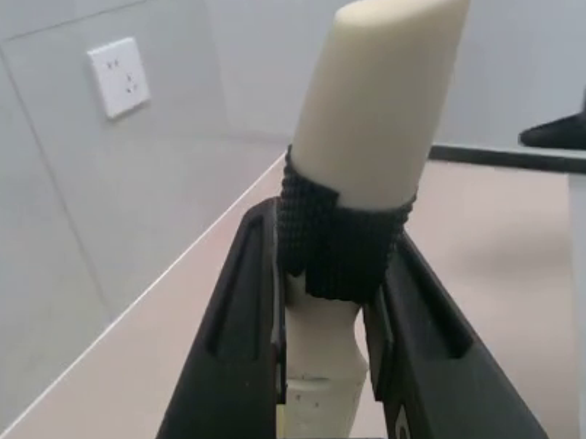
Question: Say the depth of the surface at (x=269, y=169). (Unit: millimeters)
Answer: Roughly 1120 millimeters.

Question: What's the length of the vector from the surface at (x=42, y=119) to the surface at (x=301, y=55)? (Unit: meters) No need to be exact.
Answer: Looks like 0.77 meters.

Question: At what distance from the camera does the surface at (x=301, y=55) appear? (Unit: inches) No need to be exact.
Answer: It's about 47 inches away.

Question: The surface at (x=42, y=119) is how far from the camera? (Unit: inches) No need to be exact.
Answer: Depth: 22 inches.

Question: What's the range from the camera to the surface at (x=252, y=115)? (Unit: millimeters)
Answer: The camera is 1005 millimeters from the surface at (x=252, y=115).

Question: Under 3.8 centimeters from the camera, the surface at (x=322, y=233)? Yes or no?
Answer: no

